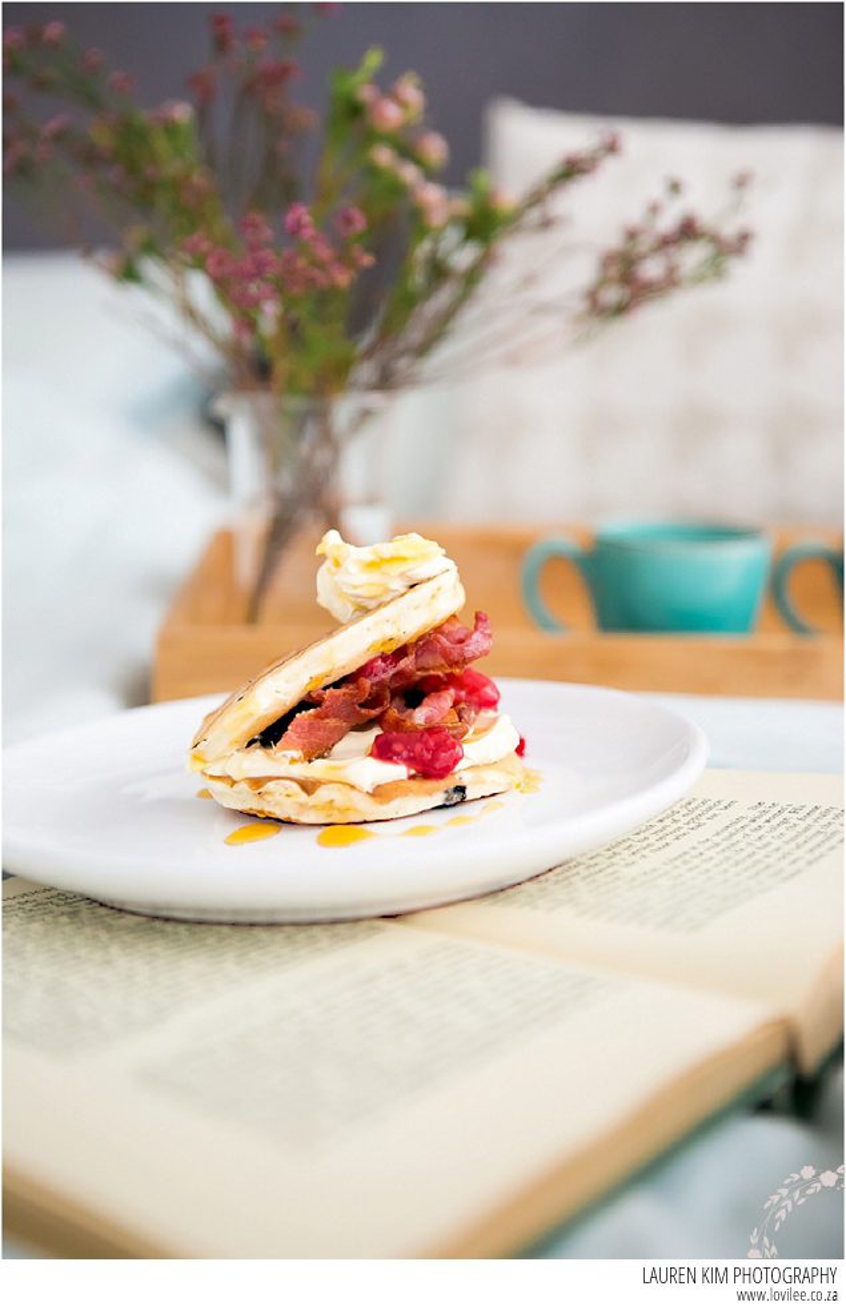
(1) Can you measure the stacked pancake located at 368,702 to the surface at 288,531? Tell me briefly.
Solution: Best guess: 426 mm.
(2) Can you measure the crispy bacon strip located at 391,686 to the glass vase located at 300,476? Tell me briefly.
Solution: Best guess: 422 mm.
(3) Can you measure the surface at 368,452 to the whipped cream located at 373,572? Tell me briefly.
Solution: Best guess: 472 mm.
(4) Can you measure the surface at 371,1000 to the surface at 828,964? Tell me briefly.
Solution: Best guess: 118 mm.
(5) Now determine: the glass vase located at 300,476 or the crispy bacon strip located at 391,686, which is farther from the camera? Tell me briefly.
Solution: The glass vase, I'd say.
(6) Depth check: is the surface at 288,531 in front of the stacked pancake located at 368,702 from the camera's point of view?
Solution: no
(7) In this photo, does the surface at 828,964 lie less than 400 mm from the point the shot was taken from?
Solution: no
